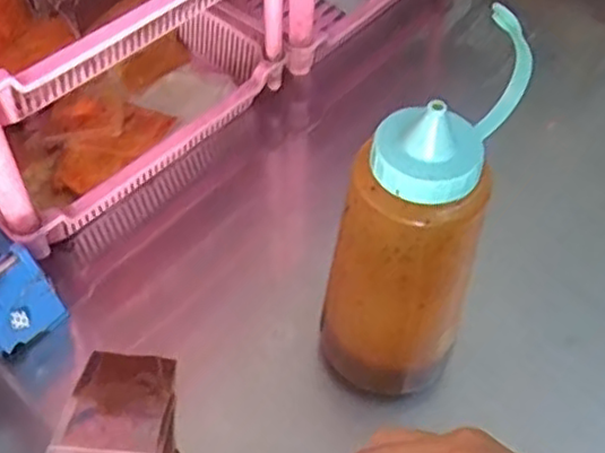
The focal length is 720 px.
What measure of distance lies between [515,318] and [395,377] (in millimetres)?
128

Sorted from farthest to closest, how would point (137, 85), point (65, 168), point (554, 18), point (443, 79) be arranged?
point (443, 79)
point (554, 18)
point (137, 85)
point (65, 168)

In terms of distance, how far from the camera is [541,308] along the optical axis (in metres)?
0.577

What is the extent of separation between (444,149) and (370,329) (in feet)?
0.455

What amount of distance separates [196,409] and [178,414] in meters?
0.014

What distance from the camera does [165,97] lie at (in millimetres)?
700

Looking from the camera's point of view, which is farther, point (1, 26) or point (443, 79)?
point (443, 79)

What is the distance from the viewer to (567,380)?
535 mm

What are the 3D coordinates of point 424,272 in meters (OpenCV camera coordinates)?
(0.069, 0.026, 0.406)

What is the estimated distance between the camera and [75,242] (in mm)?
603

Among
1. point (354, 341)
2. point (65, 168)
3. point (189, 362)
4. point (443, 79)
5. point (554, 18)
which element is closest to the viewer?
point (354, 341)

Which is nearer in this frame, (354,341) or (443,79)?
(354,341)

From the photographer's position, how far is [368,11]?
2.492 feet

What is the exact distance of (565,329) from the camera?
56.3 cm

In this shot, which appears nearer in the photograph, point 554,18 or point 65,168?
point 65,168

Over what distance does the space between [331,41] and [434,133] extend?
1.243 ft

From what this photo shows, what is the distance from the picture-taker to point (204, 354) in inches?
21.33

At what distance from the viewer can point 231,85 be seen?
716mm

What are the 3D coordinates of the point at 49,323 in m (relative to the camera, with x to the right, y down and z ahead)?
(-0.193, 0.074, 0.542)

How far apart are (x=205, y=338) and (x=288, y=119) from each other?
0.284m

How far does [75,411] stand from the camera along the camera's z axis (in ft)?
1.628

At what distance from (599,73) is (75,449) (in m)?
0.738

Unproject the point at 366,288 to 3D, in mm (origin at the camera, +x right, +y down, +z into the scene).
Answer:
(38, 37, 428)
